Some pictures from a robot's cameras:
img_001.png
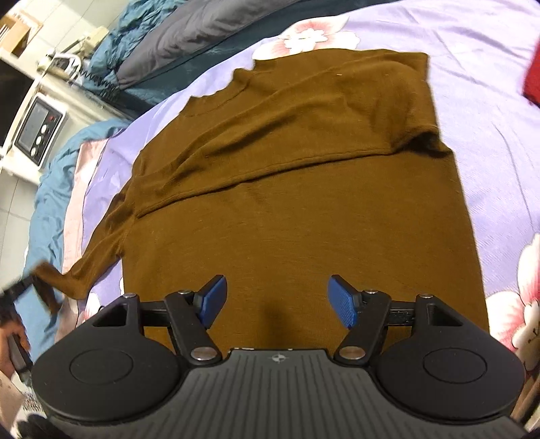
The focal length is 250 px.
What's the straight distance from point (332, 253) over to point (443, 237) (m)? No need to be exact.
approximately 0.09 metres

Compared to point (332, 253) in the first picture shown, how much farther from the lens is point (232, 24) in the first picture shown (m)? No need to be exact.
approximately 0.38 metres

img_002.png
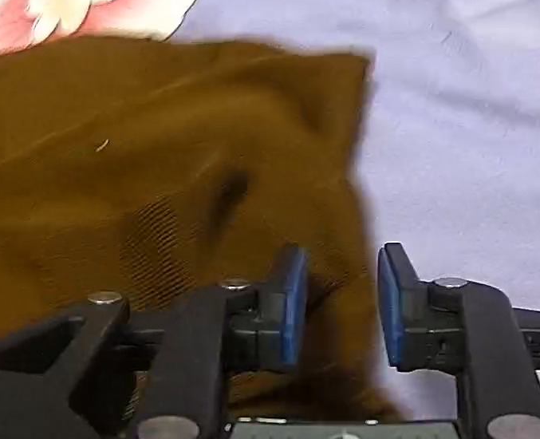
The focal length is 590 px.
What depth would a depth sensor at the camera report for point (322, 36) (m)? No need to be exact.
approximately 0.24 metres

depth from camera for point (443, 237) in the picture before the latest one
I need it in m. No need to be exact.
approximately 0.17 metres

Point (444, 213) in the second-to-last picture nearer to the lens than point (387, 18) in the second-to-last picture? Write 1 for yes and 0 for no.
1

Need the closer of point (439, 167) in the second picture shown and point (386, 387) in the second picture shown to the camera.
point (386, 387) in the second picture shown

